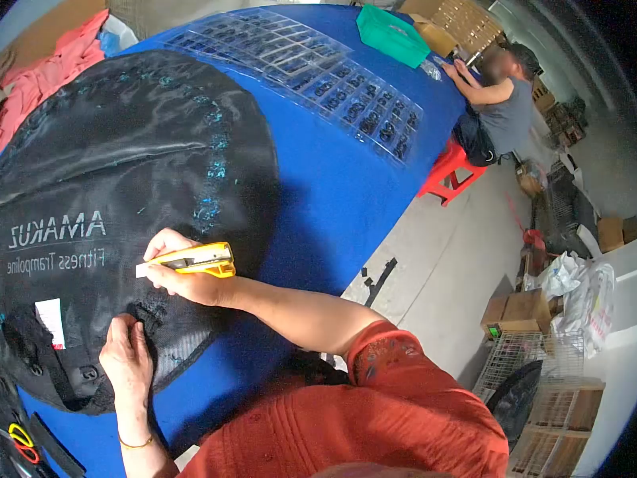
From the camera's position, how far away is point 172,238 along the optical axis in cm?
27.6

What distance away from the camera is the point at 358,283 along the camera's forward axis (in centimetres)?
125.2

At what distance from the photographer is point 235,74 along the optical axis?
1.668ft

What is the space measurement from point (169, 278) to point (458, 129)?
141.2 cm

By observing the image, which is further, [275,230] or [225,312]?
[275,230]

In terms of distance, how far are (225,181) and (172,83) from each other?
347mm

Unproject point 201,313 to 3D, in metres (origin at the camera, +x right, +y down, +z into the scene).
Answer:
(-0.179, 0.115, 0.332)

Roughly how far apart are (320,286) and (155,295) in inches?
11.30

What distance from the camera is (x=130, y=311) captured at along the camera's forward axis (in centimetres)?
28.4

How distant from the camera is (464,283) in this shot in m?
1.438

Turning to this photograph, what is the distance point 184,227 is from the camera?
361 millimetres

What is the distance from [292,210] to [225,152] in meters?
0.173

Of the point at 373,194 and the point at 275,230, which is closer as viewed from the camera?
the point at 275,230

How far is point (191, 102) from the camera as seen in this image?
1.425 ft

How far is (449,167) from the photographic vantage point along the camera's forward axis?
57.13 inches

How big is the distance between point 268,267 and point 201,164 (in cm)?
22.6

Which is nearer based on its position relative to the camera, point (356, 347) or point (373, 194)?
point (356, 347)

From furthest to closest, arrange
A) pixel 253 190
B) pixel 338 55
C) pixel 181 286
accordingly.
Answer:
pixel 338 55, pixel 253 190, pixel 181 286

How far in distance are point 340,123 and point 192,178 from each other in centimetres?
36.7

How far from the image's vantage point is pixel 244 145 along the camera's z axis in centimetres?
43.4

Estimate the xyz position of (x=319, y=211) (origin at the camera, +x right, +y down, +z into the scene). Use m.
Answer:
(0.003, -0.052, 0.460)

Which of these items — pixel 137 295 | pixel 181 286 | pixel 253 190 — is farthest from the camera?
pixel 253 190

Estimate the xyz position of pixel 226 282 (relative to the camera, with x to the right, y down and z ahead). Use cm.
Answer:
(-12.3, 5.8, 30.9)
